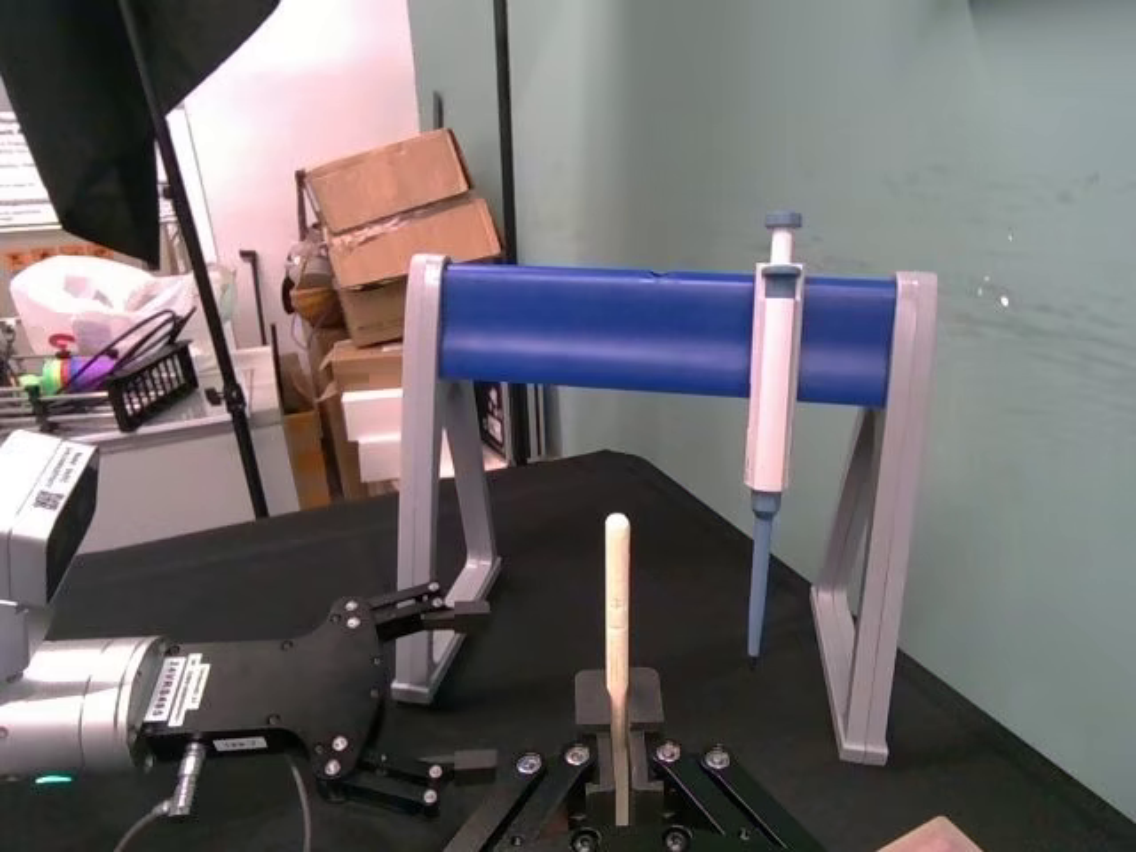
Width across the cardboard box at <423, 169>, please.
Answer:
14.7 cm
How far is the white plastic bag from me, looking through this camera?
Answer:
116.4 cm
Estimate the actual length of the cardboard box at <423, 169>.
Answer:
34.6 cm
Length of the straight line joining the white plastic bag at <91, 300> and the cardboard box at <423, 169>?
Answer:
77.1 cm
